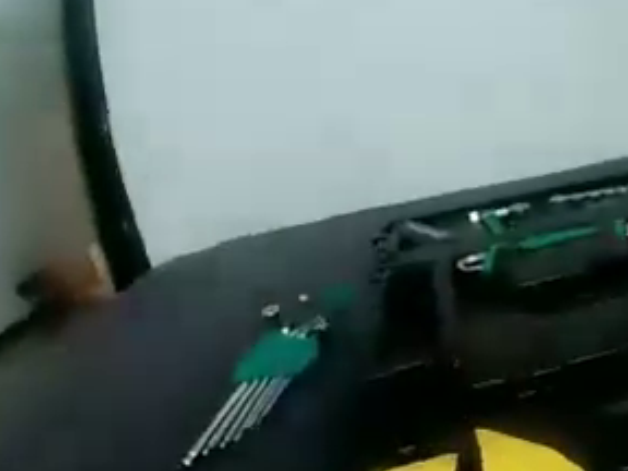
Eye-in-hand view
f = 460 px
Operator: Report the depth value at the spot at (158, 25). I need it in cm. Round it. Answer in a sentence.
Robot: Measured from the camera, the spot at (158, 25) is 69 centimetres away.
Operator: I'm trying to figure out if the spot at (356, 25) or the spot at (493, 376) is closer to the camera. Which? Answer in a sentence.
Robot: The spot at (356, 25) and the spot at (493, 376) differ in depth, and the closer of them is the spot at (493, 376).
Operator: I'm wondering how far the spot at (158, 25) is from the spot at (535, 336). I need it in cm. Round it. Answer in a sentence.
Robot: As the crow flies, the spot at (535, 336) to the spot at (158, 25) is 75 centimetres.
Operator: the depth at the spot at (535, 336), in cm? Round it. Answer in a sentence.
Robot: The distance from the camera to the spot at (535, 336) is 16 centimetres.
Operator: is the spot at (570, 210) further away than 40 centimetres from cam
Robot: No
